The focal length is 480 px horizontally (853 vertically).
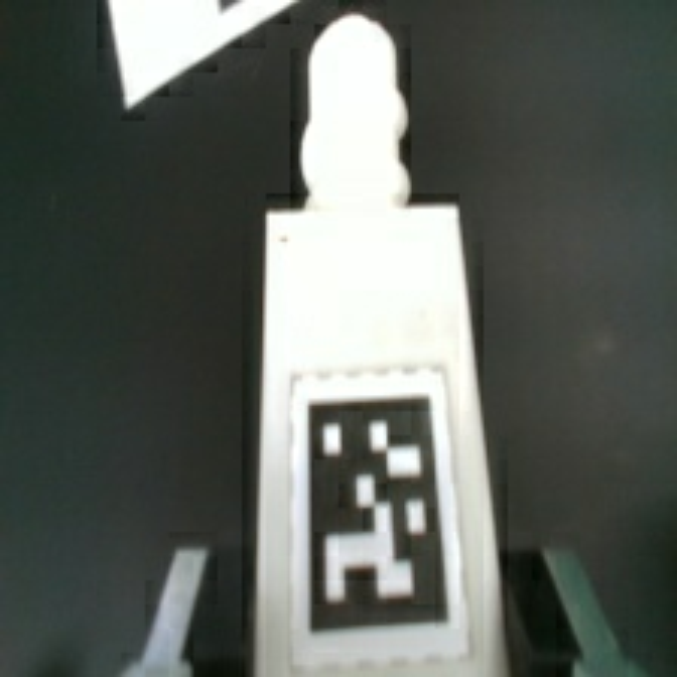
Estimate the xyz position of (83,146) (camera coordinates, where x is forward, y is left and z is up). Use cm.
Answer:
(24.3, 13.2, 5.3)

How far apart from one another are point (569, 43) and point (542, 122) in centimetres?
3.1

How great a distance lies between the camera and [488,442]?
0.199 meters

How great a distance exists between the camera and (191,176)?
0.237m

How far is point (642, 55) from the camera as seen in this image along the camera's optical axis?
24.0 centimetres

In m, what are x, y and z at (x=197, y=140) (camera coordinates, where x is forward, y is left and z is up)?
(0.241, 0.073, 0.055)

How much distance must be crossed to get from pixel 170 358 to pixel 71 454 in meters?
0.047

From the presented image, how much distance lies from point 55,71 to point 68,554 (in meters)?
0.148

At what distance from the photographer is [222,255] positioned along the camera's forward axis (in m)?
0.226

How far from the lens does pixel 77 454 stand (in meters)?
0.207

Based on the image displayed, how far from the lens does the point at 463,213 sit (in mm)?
225

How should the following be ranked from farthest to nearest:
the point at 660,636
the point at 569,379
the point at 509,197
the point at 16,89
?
1. the point at 16,89
2. the point at 509,197
3. the point at 569,379
4. the point at 660,636

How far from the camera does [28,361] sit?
0.714 feet

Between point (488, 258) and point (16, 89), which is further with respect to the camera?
point (16, 89)

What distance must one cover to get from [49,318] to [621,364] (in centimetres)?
25.5

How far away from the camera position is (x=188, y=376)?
213 millimetres

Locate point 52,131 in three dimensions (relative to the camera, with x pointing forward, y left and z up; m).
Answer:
(0.246, 0.149, 0.058)

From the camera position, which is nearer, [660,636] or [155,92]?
[660,636]

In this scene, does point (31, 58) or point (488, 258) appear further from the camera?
point (31, 58)

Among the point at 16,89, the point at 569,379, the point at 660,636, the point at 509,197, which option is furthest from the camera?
the point at 16,89

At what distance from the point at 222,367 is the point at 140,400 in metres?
0.036

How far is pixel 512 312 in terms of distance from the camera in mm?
213
